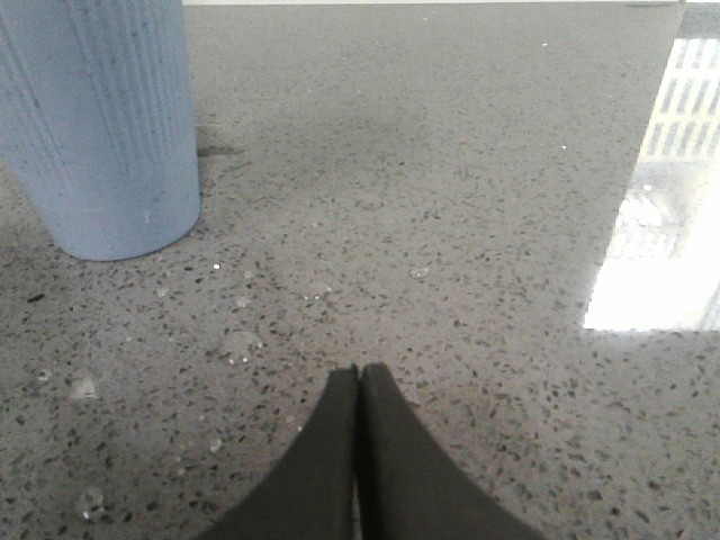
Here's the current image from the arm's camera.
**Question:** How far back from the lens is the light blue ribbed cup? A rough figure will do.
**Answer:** ~7 inches

